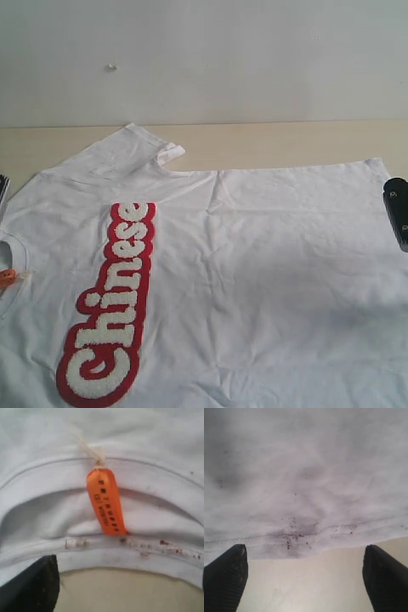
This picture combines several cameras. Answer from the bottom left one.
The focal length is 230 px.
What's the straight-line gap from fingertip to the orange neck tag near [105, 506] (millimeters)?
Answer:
41
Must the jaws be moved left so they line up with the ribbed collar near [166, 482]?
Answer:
No
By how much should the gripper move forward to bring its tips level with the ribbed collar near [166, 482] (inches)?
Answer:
1.6
